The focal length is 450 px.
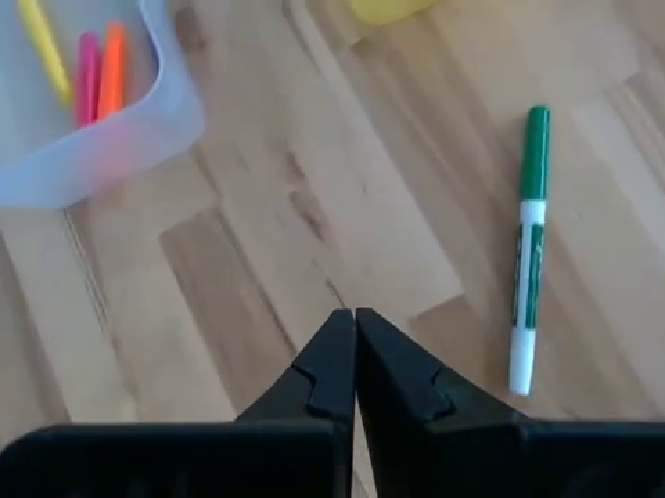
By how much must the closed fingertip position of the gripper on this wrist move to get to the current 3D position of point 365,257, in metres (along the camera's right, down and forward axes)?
(0.011, -0.014, 0.121)

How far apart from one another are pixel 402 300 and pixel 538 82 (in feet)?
0.426

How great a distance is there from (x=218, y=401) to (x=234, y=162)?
0.420 ft

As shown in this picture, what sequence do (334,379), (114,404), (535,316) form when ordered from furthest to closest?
(114,404) > (535,316) > (334,379)

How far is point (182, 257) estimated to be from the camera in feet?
0.792

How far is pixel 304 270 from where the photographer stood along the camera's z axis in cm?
23.3

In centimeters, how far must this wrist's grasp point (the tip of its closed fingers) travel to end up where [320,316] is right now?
12.1

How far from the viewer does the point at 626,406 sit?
0.209m

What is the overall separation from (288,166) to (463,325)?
4.76 inches

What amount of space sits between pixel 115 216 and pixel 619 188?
0.861ft

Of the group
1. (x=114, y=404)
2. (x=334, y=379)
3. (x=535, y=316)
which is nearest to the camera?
(x=334, y=379)

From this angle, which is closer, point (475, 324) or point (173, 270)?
point (475, 324)

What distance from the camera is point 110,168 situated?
0.743 feet

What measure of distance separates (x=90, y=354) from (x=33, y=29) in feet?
0.643

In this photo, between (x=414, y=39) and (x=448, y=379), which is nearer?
(x=448, y=379)

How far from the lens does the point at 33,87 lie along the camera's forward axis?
0.263m

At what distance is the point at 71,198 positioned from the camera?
0.242m

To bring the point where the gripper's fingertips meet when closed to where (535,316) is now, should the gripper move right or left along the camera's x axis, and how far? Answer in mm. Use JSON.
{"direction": "right", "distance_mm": 88}

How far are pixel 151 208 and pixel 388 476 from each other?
21.3 centimetres

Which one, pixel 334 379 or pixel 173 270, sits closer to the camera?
pixel 334 379

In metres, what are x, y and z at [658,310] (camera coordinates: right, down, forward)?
(0.150, 0.028, 0.212)

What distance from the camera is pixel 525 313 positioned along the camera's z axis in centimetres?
21.0

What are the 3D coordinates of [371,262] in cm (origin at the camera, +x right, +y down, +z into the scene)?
(2.0, 0.7, 22.9)

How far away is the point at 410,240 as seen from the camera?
22.9 cm

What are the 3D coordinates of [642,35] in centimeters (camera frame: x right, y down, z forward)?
(15.2, -10.6, 22.7)

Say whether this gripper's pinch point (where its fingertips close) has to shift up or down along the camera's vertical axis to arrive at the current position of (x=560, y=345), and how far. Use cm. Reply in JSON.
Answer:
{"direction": "down", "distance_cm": 2.6}

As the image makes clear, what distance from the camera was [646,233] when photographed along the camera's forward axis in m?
0.216
